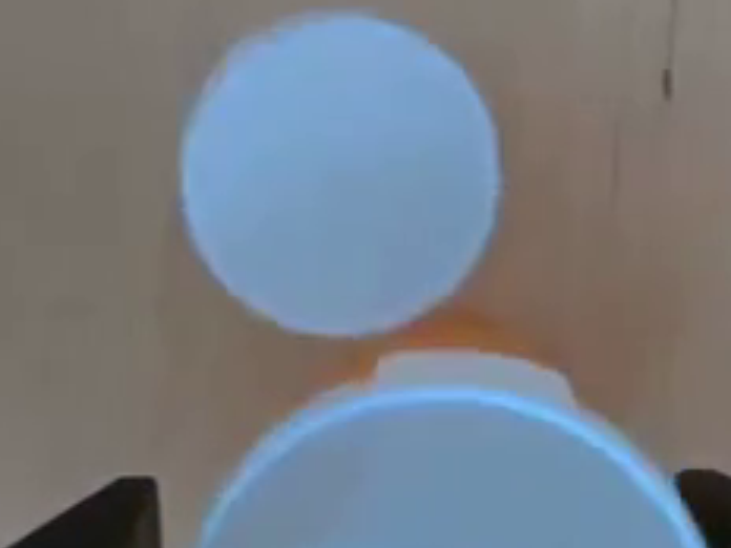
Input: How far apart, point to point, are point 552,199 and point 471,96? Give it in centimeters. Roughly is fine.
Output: Roughly 6 centimeters.
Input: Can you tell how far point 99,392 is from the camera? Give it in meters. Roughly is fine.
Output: I'd say 0.15 meters.
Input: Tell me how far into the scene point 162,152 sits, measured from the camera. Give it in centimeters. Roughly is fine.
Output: Around 15 centimeters.
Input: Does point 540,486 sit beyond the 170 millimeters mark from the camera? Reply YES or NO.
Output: NO
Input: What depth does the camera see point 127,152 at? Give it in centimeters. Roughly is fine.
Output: 15 centimeters, roughly.
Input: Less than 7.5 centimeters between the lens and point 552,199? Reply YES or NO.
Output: NO
